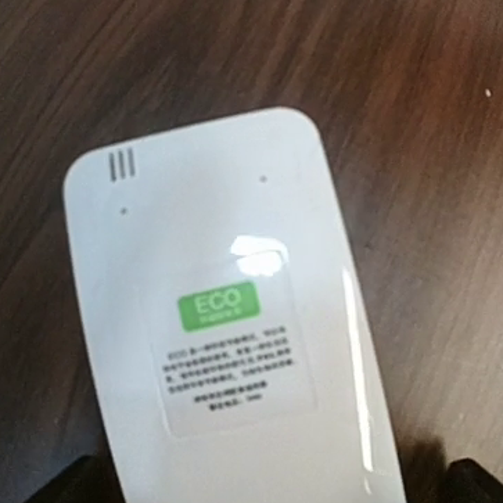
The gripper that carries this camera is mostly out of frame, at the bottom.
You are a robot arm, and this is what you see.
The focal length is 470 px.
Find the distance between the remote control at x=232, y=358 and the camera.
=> About 83 mm.
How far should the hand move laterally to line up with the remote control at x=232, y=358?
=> Looks like 8 mm left.
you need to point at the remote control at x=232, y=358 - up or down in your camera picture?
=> Shift up.
